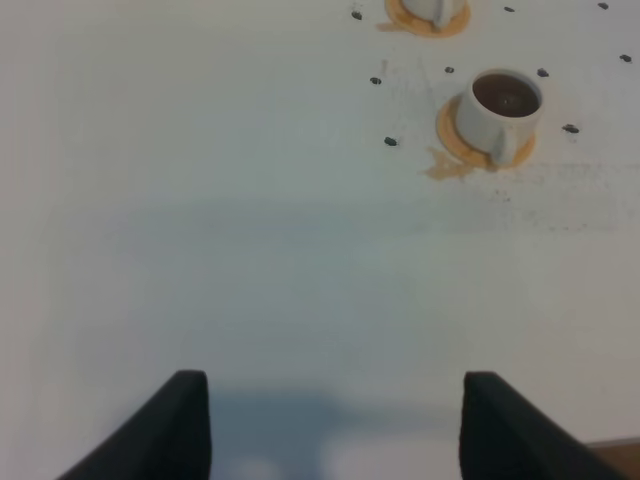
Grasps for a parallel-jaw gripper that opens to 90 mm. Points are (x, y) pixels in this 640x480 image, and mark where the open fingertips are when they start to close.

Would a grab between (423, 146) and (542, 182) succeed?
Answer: No

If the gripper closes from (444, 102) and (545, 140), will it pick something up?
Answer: Yes

